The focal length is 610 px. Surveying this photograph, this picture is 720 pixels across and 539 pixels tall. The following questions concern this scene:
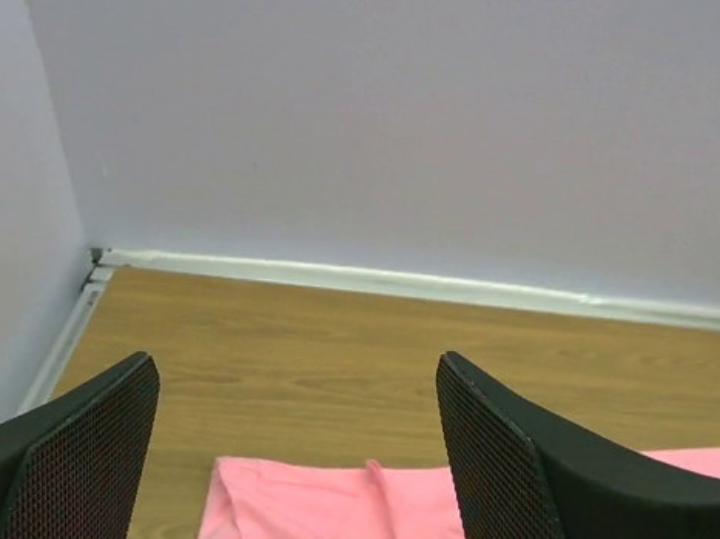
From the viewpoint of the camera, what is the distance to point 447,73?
1.942 feet

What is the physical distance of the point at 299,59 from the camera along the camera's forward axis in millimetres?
587

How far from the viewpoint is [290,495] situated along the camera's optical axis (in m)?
0.498

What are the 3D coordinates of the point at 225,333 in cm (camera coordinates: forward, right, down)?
(63.6, -14.4, 6.9)

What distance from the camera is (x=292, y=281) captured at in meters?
0.719

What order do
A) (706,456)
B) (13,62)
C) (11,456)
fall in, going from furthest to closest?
(706,456) → (13,62) → (11,456)

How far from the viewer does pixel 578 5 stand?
55.0cm

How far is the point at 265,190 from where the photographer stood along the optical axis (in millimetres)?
682

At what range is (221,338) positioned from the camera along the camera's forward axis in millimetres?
631

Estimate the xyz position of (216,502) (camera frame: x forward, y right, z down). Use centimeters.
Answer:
(48.5, -11.9, 19.4)

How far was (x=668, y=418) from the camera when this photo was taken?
61.9 cm

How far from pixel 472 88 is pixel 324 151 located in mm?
163

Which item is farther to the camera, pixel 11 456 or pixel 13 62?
pixel 13 62

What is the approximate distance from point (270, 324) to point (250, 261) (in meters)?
0.117

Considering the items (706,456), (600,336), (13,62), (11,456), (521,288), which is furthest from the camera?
(521,288)

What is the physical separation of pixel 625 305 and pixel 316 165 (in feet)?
1.356

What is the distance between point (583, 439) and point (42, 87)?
0.647 m

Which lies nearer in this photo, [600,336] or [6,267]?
[6,267]

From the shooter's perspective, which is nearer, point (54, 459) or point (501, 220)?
point (54, 459)

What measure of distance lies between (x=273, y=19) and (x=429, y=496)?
1.486ft

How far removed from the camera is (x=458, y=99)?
1.998 feet

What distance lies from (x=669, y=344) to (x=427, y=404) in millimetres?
308

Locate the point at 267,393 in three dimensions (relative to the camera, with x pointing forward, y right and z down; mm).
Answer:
(583, -91, 122)
